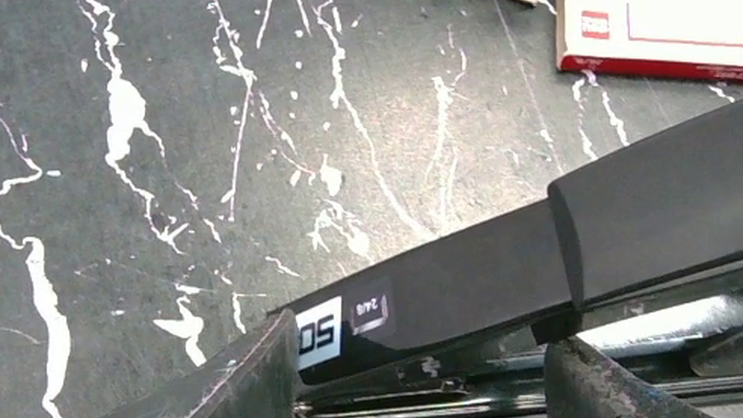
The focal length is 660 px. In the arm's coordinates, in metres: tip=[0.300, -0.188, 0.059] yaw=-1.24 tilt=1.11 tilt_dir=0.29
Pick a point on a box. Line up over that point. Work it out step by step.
Box: at (662, 14)
Where the gripper would land: (420, 338)
Offset right in the image ≈ 0.078 m
Offset up in the image ≈ 0.108 m
Image right, in the arm's axes = (cos(yaw), sin(yaw)) = (cos(-1.24), sin(-1.24)) = (0.325, -0.946)
Image up, in the arm's axes = (-sin(yaw), cos(yaw)) = (0.946, 0.325)
Move = offset right × image right + offset up × image up = 0.078 × (0.325, -0.946) + 0.108 × (0.946, 0.325) = (0.128, -0.039) m
New position = tip + move = (0.300, -0.188) + (0.128, -0.039) = (0.428, -0.227) m
Length of the move = √(0.128² + (-0.039)²) = 0.134 m
Already lined up (within 0.02 m)? 0.134 ≥ 0.02, so no
